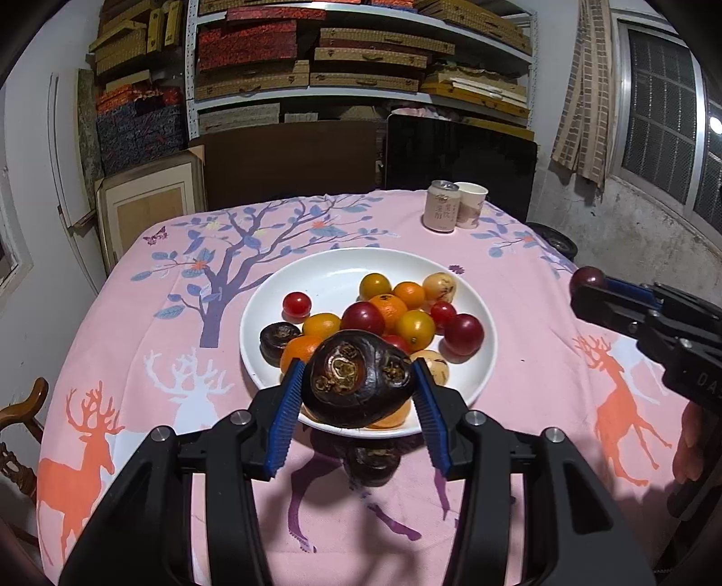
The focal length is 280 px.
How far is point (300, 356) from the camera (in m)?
0.210
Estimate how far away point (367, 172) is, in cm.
127.1
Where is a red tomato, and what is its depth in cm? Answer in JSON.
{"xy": [465, 332], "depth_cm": 24.5}
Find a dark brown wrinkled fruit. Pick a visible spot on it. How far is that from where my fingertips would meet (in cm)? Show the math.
Where the fingertips would meet: pixel (356, 369), depth ≈ 13.1 cm
Dark brown wrinkled fruit: pixel (357, 379), depth ≈ 10.5 cm
Forward = object depth - fingertip depth = 10.5 - 13.1 = -2.6 cm
Right of the fingertips ≈ 0.0 cm
Down from the fingertips ≈ -0.3 cm
Total distance = √(forward² + right² + down²) = √((-2.6)² + 0.0² + (-0.3)²) = 2.6 cm
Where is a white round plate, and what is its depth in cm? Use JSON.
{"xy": [329, 277], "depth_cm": 35.1}
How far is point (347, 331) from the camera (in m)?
0.120
